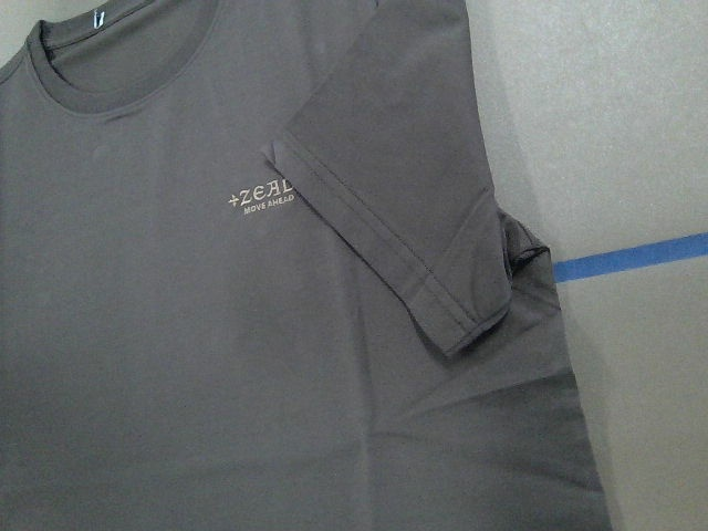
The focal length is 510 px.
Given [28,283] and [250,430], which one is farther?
[28,283]

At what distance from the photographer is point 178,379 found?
318mm

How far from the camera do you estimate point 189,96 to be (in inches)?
14.01

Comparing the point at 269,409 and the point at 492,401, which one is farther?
the point at 269,409

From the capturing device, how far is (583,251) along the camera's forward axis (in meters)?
0.248

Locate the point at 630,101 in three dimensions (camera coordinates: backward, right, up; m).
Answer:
(-0.252, 0.136, 0.080)

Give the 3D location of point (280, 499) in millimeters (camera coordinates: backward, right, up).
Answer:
(-280, -41, -129)

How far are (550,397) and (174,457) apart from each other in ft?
0.721

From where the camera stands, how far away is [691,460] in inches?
8.57

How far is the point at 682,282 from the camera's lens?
0.231 metres

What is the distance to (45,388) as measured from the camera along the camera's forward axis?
0.357 m

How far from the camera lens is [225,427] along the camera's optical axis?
0.300m

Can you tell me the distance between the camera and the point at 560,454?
23.3 centimetres

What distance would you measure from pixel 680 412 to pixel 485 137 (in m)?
0.160

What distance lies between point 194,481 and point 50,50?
14.32 inches

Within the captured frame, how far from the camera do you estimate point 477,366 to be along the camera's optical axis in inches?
9.99

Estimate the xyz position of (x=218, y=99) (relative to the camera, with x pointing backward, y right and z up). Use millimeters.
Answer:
(-346, -93, 112)

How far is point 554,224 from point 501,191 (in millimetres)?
32

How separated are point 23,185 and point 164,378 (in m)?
0.211

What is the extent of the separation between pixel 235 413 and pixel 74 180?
0.221m

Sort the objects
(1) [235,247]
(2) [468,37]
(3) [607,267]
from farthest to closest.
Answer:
1. (1) [235,247]
2. (2) [468,37]
3. (3) [607,267]

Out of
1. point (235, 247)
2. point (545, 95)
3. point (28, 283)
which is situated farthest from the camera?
point (28, 283)

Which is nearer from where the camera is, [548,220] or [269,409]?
[548,220]
